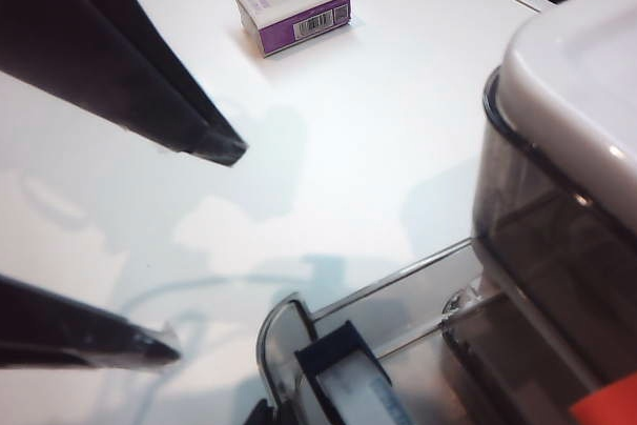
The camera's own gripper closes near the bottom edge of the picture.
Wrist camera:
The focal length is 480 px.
fingertips—the box @ (284,15) distance?
[A] 6.2 inches [B] 12.6 inches
Answer:
[B] 12.6 inches
